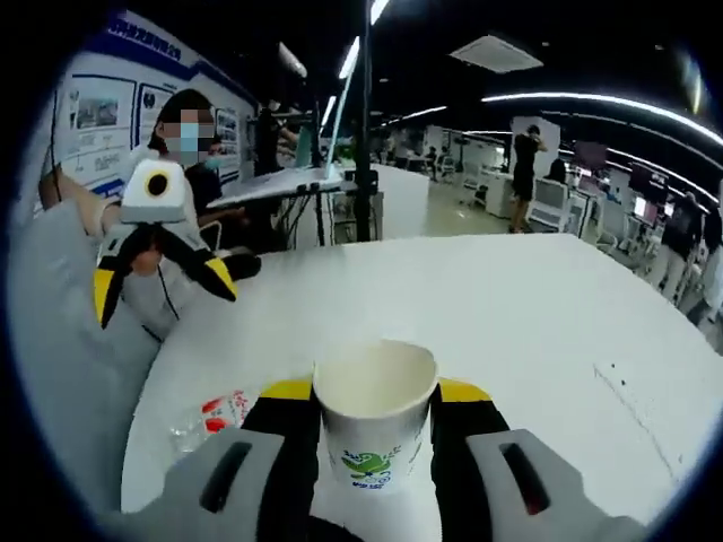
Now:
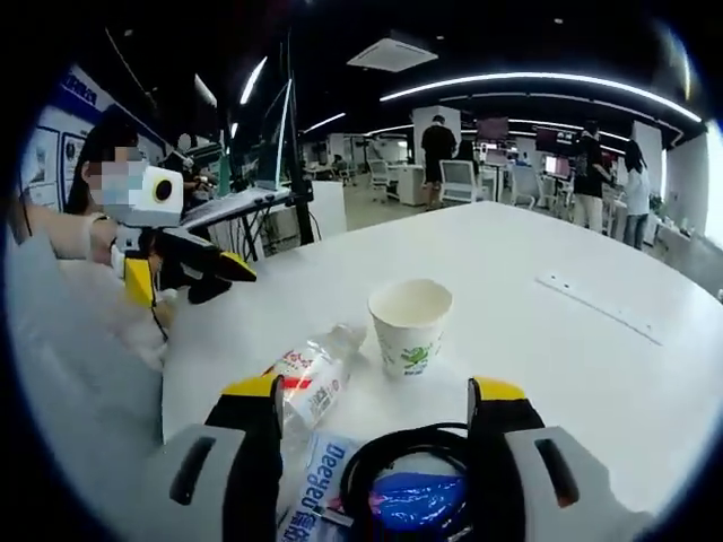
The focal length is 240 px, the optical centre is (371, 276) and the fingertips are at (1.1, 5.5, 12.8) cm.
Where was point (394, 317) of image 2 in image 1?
[340, 397]
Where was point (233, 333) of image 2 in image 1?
[232, 333]
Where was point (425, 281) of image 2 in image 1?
[410, 348]
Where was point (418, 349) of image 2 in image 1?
[369, 456]
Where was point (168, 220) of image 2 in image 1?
[167, 215]
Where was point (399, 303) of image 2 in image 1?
[359, 375]
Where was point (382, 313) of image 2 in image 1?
[323, 388]
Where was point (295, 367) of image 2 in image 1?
[234, 414]
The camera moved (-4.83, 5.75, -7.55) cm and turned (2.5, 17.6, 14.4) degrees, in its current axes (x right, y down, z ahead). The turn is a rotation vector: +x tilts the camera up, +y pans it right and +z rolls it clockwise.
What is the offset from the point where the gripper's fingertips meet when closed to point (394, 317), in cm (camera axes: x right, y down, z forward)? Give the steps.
Same point in image 1: (340, 397)
Lens distortion: too large to triangulate
Depth ≈ 17.9 cm
Right of the camera ≈ 1.8 cm
Down from the camera ≈ 3.2 cm
From the fingertips = (right, down, depth) − fingertips = (1.8, 3.2, 17.9) − (1.1, 5.5, 12.8) = (0.7, -2.3, 5.1) cm
Between the fingers? no
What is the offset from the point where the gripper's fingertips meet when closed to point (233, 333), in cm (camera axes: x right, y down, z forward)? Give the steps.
Same point in image 1: (232, 333)
Lens distortion: significant, but it mostly cancels in the depth
Corrected for the turn = (232, 333) rotated by (-2.5, -17.6, -14.4) degrees = (133, 415)
Shift in x = 133 − 233 = -100 px
Pixels from centre = 133 − 371 = -238 px
Depth = (focal length × move right − pixels from centre × move ahead) / shift = (240 × (-4.83) − (-238) × (-7.55)) / (-100) = (-1159.2 − 1796.9) / (-100) = -2956.1 / (-100) = 29.6 cm
Right of the camera ≈ -19.9 cm
Down from the camera ≈ 8.3 cm
From the fingertips = (right, down, depth) − fingertips = (-19.9, 8.3, 29.6) − (1.1, 5.5, 12.8) = (-21.0, 2.8, 16.8) cm
Between the fingers? no
